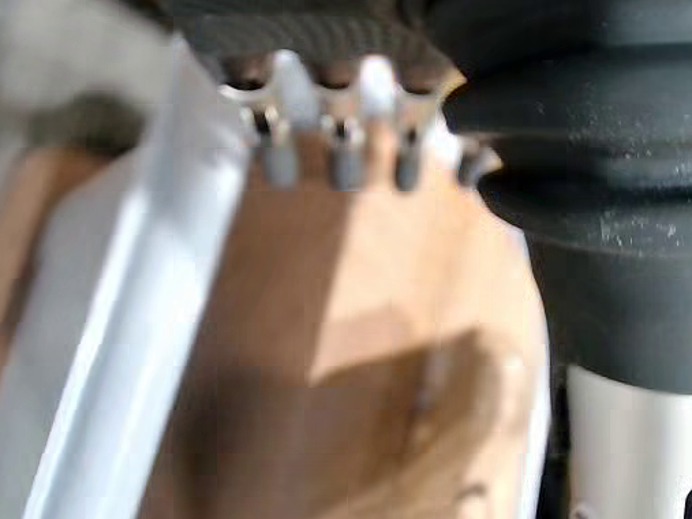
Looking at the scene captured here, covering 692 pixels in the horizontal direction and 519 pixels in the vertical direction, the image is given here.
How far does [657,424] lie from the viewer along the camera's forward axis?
60 mm

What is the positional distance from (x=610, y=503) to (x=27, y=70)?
62.6 cm

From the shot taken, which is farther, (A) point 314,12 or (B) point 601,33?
(A) point 314,12

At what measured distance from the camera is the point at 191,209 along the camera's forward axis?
0.398ft

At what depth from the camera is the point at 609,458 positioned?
6.8 centimetres

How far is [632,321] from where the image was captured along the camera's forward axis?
5.8 cm

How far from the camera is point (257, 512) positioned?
13.2 centimetres

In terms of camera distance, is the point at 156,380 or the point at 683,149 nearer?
the point at 683,149

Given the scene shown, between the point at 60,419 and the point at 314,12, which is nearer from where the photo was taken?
the point at 314,12

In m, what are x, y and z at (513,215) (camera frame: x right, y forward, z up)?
(0.026, 0.064, 0.007)

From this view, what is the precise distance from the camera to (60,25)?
49.9cm

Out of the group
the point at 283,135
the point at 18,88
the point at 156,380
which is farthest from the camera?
the point at 18,88

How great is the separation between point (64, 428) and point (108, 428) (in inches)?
0.56

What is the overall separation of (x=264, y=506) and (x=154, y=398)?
5.1cm

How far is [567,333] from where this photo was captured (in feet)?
0.223

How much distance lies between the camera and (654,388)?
5.9 cm

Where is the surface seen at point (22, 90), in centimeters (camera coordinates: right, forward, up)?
(-35.9, 47.6, 18.7)

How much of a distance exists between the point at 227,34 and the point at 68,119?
53.3cm

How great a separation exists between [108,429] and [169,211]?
0.198 feet

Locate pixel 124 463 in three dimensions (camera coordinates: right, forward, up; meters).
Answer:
(-0.058, 0.110, -0.054)

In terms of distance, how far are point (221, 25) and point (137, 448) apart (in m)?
0.106

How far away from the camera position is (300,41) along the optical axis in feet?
0.292

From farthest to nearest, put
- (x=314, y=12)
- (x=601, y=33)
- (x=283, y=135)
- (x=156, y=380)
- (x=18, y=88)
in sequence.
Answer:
(x=18, y=88), (x=283, y=135), (x=156, y=380), (x=314, y=12), (x=601, y=33)
